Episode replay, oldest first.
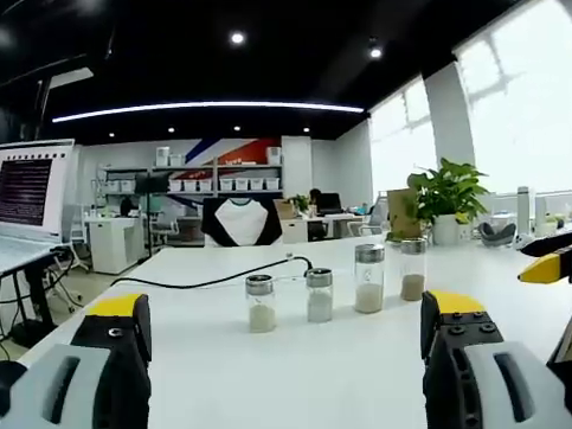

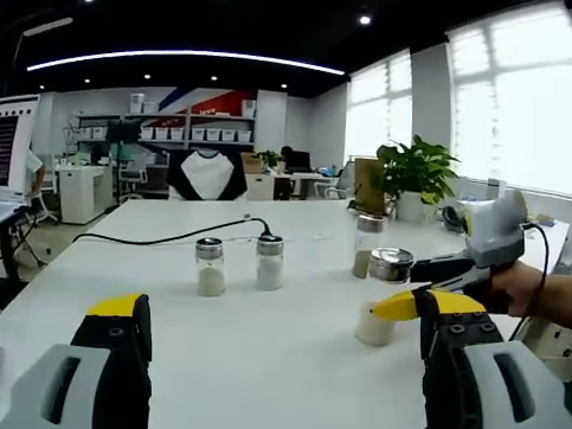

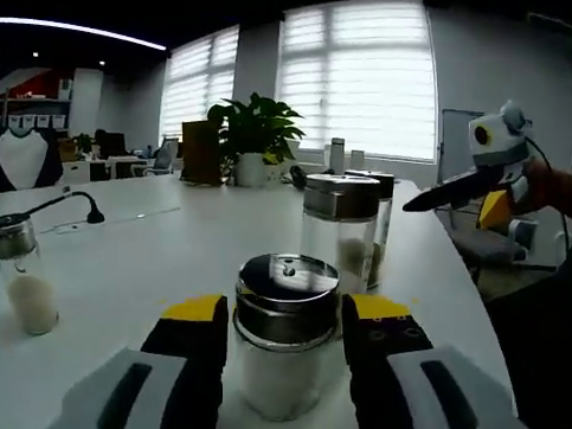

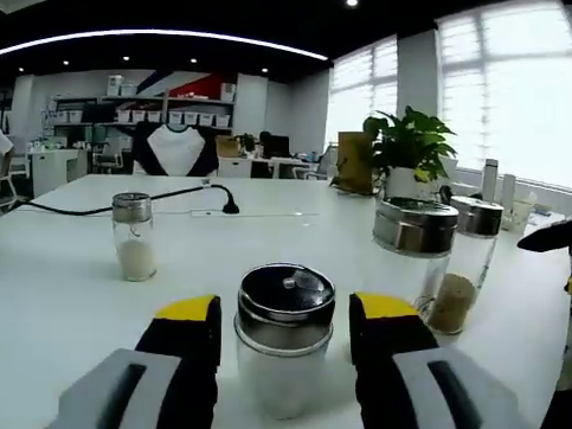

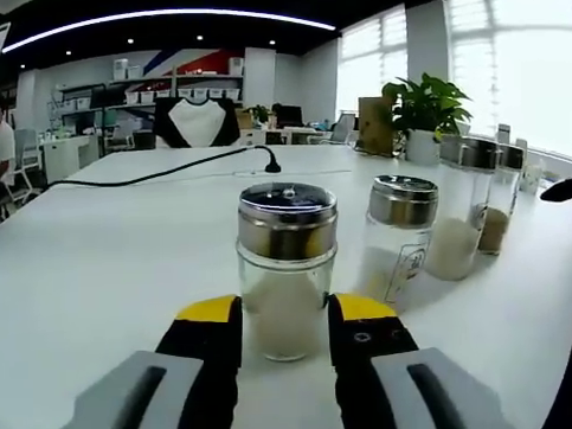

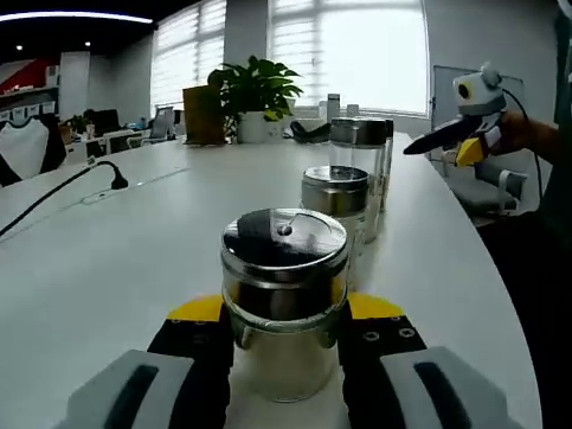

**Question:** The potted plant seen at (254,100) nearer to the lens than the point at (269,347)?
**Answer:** nope

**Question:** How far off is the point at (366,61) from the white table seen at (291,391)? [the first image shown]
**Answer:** approximately 3.53 meters

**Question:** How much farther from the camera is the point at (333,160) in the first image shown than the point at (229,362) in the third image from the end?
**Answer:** 5.50 meters

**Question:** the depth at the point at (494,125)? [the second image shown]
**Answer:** approximately 1.65 meters

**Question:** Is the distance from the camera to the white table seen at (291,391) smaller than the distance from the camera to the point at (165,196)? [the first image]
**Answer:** yep

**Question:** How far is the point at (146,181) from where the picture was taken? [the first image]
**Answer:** approximately 3.45 meters

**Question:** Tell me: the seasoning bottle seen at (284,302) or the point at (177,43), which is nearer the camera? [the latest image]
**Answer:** the seasoning bottle seen at (284,302)

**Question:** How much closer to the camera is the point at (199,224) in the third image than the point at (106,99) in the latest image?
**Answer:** 3.28 meters

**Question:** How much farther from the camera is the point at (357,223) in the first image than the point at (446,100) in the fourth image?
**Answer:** 0.99 meters

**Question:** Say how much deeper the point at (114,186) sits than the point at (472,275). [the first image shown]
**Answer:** approximately 4.05 meters

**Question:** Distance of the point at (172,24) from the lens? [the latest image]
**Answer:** approximately 2.81 meters

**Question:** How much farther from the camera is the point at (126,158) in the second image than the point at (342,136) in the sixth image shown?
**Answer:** 3.01 meters

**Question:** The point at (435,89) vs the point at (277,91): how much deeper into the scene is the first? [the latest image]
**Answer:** approximately 0.67 meters

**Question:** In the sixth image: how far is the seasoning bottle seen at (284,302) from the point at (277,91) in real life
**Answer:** approximately 0.96 meters

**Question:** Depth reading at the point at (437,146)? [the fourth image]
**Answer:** approximately 0.75 meters

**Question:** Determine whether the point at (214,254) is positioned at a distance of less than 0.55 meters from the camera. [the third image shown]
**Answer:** yep

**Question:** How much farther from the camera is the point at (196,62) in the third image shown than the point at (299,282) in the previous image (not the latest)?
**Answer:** 3.01 meters

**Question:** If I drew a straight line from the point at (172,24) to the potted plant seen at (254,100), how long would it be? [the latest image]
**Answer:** approximately 3.64 meters

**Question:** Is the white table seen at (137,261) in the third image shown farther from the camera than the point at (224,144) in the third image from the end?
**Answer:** nope

